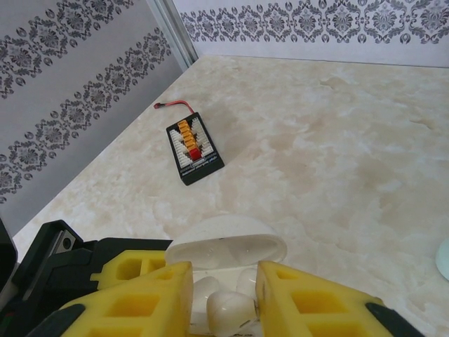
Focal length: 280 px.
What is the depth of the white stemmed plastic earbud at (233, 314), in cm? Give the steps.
Real span: about 1.7 cm
Opposite edges: (207, 314), (256, 314)
Span in pixels = 256 - 207 = 49 px
Depth = focal length * real span / span in pixels = 280 * 1.7 / 49 = 9.7 cm
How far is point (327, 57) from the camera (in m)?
0.49
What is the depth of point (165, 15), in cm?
62.8
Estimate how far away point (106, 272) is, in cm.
11.6
